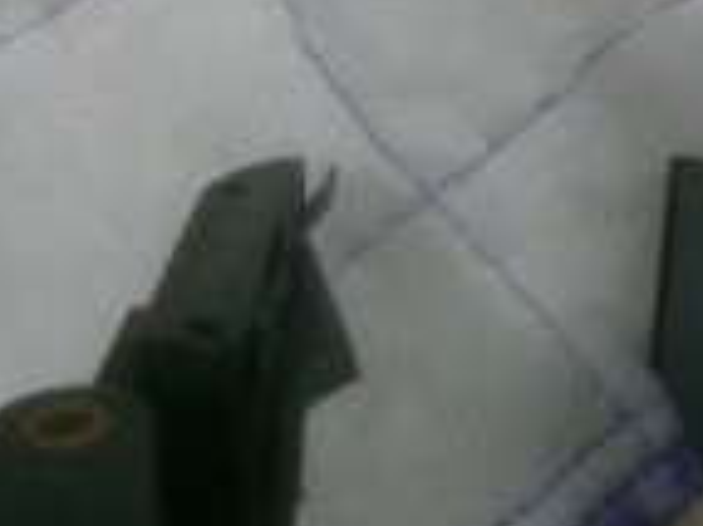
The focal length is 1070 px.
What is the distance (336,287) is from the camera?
121 millimetres

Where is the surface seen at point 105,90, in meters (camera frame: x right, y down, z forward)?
(-0.029, -0.021, 0.127)

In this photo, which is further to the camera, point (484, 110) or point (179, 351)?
point (484, 110)

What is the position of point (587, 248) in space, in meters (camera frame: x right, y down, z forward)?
(0.026, -0.002, 0.119)

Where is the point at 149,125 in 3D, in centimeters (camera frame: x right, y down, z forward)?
(-2.4, -1.6, 12.6)

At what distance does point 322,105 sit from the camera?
0.409ft

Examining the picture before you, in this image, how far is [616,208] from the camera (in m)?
0.119

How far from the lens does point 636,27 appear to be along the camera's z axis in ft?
0.400

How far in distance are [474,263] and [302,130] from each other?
0.083 feet

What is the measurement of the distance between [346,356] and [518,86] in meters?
0.037

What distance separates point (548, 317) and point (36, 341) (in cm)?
5.7

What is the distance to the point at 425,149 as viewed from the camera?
123 millimetres

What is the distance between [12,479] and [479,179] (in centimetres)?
7.1

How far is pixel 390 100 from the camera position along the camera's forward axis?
0.124m

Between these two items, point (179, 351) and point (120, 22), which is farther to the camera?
point (120, 22)

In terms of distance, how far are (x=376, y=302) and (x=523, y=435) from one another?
2.1cm

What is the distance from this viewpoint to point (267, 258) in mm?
81

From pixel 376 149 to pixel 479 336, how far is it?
25 millimetres

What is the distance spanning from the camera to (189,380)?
0.233 feet

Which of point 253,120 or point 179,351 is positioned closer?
point 179,351

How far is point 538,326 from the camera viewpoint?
0.378ft
